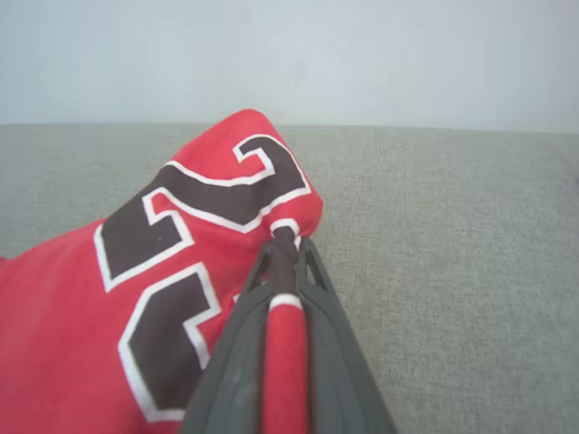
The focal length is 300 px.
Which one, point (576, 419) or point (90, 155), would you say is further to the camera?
point (90, 155)

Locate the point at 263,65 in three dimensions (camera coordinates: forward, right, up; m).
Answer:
(0.461, -0.039, 0.226)

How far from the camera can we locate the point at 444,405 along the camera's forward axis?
0.12 meters

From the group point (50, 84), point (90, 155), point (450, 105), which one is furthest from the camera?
point (50, 84)

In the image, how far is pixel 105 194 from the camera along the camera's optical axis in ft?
0.77

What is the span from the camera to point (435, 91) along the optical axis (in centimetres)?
43.7

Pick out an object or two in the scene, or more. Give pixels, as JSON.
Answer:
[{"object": "garment", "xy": [63, 313]}]

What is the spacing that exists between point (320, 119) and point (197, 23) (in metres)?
0.22

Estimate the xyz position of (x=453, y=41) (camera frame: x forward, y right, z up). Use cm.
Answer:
(39.5, 21.5, 23.1)

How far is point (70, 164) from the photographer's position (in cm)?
27.8

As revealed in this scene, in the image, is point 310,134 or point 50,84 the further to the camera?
point 50,84

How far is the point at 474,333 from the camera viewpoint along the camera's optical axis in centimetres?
13.8

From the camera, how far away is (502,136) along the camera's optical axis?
11.52 inches

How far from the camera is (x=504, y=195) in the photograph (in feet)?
0.70

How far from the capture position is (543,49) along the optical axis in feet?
1.24

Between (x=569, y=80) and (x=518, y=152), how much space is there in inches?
9.89

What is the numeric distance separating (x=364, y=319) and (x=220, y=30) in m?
0.45

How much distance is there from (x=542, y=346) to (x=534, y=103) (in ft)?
1.42
